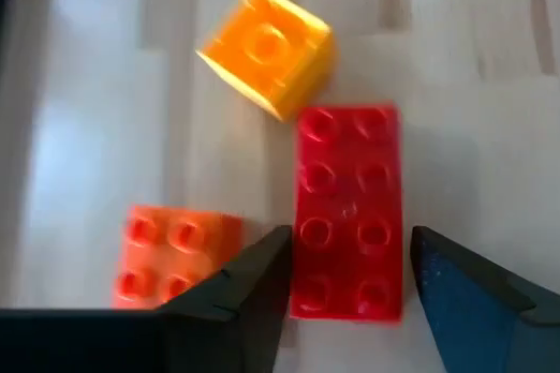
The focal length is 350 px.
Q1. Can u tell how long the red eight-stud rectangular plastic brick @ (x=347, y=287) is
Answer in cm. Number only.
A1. 6.0

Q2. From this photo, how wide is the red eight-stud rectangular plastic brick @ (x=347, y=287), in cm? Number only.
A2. 2.9

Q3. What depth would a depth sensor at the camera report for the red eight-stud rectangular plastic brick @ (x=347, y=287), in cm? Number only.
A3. 9.5

